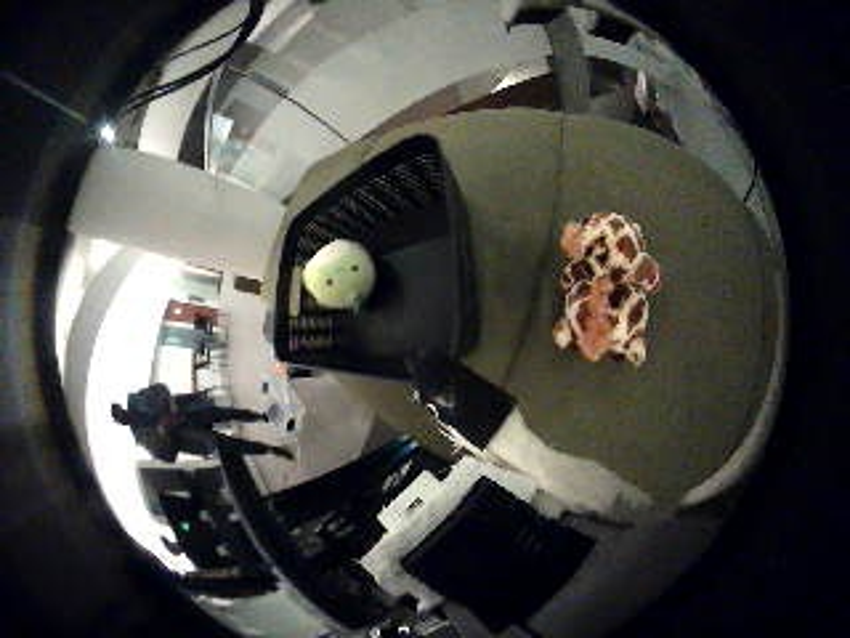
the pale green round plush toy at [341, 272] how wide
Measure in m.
0.118 metres.
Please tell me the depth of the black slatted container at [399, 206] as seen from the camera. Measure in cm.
35.2 centimetres.
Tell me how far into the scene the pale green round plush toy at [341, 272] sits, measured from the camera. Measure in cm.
30.5 centimetres.
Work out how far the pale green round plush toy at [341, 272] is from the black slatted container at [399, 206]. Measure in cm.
17.1 centimetres.
